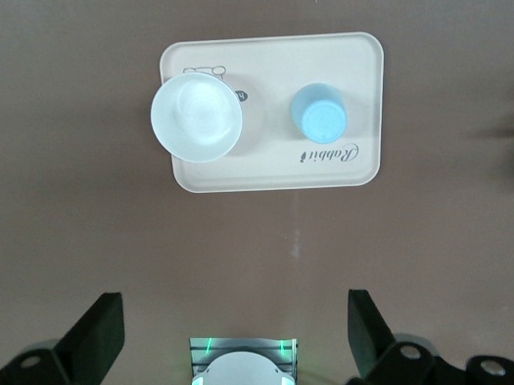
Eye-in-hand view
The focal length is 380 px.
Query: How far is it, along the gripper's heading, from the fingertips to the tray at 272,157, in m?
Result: 0.41 m
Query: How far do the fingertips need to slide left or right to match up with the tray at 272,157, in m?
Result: 0.03 m right
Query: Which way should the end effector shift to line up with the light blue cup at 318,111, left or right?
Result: right
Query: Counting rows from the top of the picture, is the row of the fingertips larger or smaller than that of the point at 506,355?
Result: smaller
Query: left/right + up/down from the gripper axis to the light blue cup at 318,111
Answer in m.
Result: 0.08 m right and 0.09 m up
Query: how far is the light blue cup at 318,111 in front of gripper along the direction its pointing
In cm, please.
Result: 29 cm
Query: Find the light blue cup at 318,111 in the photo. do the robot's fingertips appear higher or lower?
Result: lower
